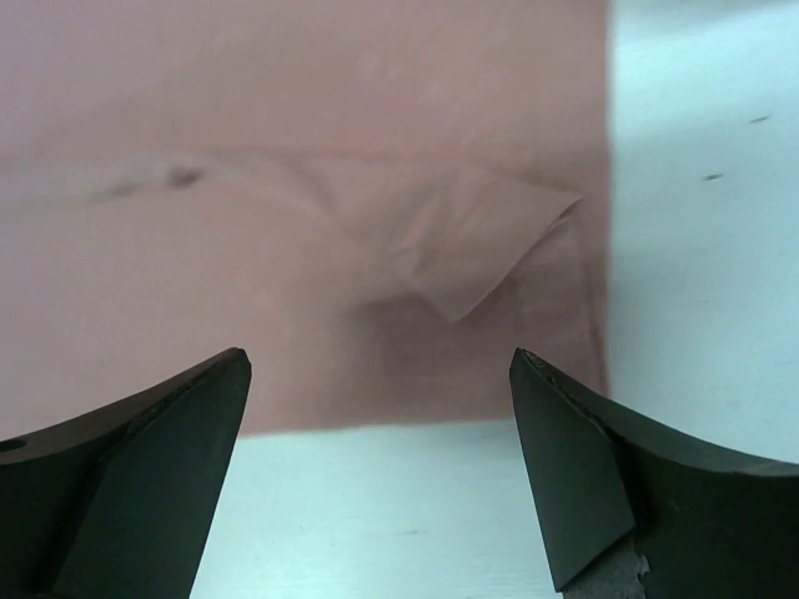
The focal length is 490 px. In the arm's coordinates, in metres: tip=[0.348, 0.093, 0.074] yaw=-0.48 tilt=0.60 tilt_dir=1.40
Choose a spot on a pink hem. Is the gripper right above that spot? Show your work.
Pink hem: pixel (376, 250)
Where the gripper would land: (414, 302)
Error right in the image ~ -0.016 m
Error up in the image ~ 0.021 m
Image right, in the arm's axes = (cos(yaw), sin(yaw)) = (cos(-0.48), sin(-0.48)) = (0.887, -0.462)
Image up, in the arm's axes = (-sin(yaw), cos(yaw)) = (0.462, 0.887)
Move = error right * image right + error up * image up = -0.016 * (0.887, -0.462) + 0.021 * (0.462, 0.887) = (-0.004, 0.026) m
New position = tip + move = (0.348, 0.093) + (-0.004, 0.026) = (0.344, 0.119) m
Length of the move = sqrt((-0.004)**2 + 0.026**2) = 0.026 m
Lined up (within 0.02 m)? 0.026 >= 0.02, so no
